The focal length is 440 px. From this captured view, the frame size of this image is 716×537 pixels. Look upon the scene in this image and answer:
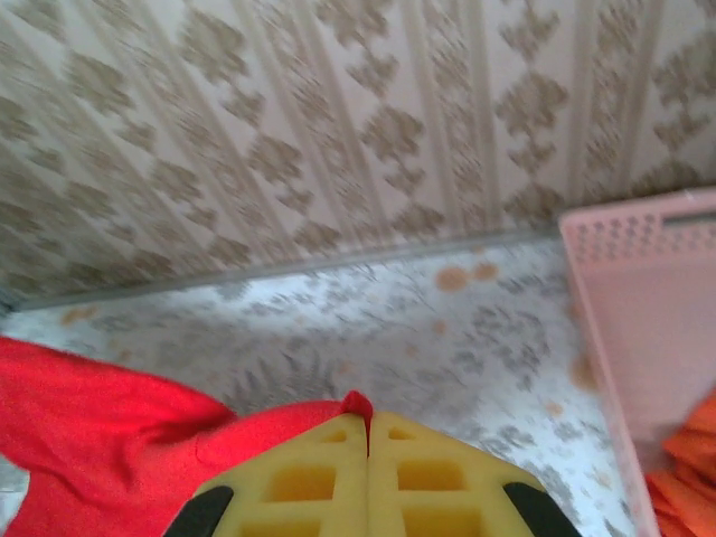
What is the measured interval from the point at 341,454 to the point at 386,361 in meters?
0.418

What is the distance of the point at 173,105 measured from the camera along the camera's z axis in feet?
1.518

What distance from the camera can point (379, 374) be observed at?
1.561ft

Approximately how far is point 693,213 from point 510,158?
178 mm

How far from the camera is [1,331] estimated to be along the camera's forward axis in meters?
0.737

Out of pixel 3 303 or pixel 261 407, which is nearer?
pixel 261 407

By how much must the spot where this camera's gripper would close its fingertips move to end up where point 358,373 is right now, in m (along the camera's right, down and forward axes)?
(-0.004, 0.081, 0.392)

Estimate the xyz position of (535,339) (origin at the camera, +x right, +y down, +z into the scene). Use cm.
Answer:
(17.9, 7.3, 44.7)

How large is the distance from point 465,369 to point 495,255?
0.152m

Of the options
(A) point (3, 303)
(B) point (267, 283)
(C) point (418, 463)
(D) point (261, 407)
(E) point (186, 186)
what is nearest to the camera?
(C) point (418, 463)

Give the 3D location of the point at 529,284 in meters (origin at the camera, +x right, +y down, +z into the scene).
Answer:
(0.189, 0.019, 0.488)

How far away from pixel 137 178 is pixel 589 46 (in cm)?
52.0

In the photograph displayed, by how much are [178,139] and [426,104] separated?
0.282 m

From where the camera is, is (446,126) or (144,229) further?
(144,229)

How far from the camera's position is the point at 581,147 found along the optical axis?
46.0 centimetres

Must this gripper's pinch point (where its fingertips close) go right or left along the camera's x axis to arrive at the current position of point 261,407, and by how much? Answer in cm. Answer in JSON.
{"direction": "left", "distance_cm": 11.5}

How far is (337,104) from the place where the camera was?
447mm

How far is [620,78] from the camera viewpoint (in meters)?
0.401

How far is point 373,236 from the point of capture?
59.4 cm

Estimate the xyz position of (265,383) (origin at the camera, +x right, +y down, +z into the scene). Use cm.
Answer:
(-11.2, 13.5, 51.3)

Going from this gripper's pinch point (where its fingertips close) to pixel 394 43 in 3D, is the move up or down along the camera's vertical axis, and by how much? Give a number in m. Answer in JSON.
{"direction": "up", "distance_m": 0.240}

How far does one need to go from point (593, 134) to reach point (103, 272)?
0.736 metres

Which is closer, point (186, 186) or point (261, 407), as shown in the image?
point (261, 407)

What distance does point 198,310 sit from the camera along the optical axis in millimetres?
624

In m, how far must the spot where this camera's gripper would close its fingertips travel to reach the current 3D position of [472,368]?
0.378

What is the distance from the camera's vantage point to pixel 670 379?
383 mm

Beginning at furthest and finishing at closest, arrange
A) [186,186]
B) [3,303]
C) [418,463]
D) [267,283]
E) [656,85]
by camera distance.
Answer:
[3,303]
[267,283]
[186,186]
[656,85]
[418,463]
